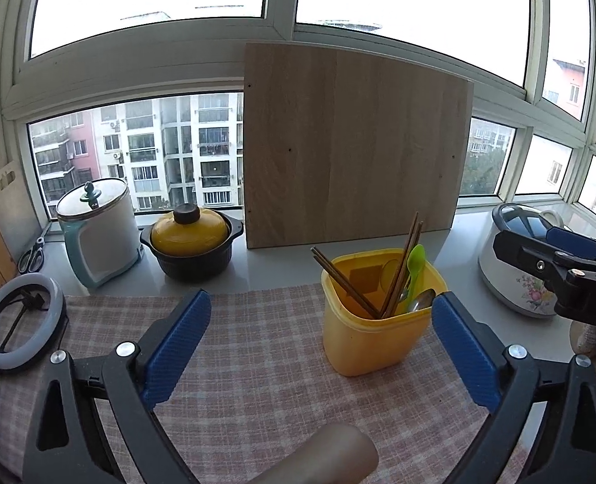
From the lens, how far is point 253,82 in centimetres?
41.8

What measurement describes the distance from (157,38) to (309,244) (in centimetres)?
52.9

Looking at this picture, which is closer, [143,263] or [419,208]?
[143,263]

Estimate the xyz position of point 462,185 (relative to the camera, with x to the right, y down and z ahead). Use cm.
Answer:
(53.9, -17.9, 77.5)

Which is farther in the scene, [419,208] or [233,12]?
[419,208]

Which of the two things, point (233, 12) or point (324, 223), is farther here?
point (324, 223)

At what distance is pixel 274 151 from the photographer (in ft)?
1.600

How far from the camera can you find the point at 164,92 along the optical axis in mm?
405

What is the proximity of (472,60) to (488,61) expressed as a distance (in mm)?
73

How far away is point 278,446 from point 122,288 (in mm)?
384

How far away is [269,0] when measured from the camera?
354 mm

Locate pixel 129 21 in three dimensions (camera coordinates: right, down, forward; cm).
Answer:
(-33.6, -40.3, 31.8)

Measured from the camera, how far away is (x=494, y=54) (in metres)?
0.500

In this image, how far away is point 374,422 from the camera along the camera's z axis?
28.2 centimetres

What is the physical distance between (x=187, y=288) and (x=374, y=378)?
342 millimetres

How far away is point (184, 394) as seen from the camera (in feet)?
0.991

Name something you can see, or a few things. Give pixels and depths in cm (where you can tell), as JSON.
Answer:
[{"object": "white kettle", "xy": [97, 232], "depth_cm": 39.0}, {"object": "yellow-lidded black pot", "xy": [193, 246], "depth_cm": 43.8}, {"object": "green plastic spoon", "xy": [414, 270], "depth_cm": 32.6}, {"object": "metal spoon", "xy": [422, 300], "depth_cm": 31.6}, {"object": "ring light", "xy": [23, 326]}, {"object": "wooden board", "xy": [349, 148], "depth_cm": 51.1}]

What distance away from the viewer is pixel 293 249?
1.916ft
